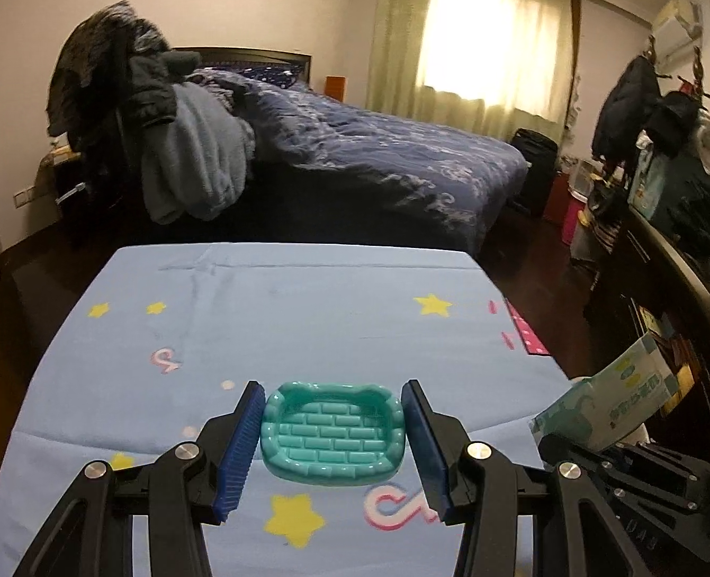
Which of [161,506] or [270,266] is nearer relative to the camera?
[161,506]

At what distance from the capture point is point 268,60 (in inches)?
85.16

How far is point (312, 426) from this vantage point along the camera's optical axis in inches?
4.12

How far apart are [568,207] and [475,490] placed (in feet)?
9.363

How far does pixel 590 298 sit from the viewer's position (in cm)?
136.8

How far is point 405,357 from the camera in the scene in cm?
30.8

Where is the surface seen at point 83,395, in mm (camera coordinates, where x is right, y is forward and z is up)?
(-239, 200, -92)

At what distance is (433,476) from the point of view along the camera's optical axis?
7.1 cm

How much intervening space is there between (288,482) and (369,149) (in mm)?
826

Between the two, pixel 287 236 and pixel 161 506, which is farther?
pixel 287 236

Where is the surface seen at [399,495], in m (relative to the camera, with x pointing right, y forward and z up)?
(0.034, 0.193, -0.143)

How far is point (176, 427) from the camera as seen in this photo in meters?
0.206

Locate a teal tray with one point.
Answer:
(333,436)

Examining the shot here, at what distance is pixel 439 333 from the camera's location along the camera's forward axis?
346 mm

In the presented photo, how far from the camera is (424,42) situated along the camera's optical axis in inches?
101.47

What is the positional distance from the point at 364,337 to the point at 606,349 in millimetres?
1146

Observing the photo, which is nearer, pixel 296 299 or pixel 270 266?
pixel 296 299

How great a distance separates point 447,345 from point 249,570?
278mm
